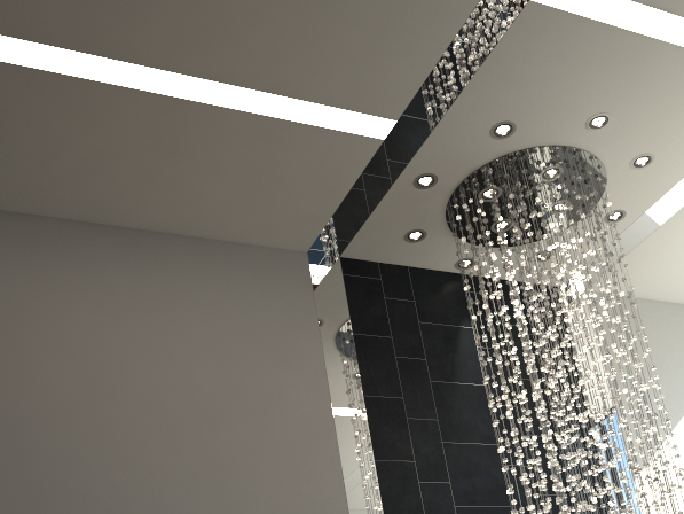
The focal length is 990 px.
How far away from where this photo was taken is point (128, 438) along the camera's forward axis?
6.83 metres

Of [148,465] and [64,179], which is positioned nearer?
[148,465]

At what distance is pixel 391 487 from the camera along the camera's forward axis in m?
7.52

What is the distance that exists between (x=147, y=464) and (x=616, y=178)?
4323 mm

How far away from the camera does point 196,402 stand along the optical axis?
284 inches

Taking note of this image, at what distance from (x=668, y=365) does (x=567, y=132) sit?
10.4 ft

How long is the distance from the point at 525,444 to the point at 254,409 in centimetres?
203

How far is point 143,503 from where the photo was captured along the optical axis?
661 centimetres

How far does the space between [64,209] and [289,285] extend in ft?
5.86

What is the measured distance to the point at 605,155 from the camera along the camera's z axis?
26.1ft

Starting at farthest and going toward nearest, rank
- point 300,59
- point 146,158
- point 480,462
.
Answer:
point 480,462 > point 146,158 > point 300,59

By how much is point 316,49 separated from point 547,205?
2.31 metres

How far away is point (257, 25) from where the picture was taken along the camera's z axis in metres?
6.39

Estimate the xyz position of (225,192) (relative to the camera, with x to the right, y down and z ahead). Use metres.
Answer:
(-0.85, -0.44, 7.64)

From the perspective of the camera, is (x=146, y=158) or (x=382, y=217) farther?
(x=382, y=217)

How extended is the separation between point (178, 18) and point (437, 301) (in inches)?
138

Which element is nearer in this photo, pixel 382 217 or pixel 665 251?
pixel 382 217

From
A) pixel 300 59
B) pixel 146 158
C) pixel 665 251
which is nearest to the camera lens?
pixel 300 59

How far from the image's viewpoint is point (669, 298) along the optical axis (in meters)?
10.1

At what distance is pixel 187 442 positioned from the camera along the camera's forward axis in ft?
23.0

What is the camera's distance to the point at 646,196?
27.9 feet

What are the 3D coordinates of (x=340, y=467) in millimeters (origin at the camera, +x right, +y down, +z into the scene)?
(-16, 1573, 7425)

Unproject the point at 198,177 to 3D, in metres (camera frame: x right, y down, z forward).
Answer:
(-1.02, -0.53, 7.46)
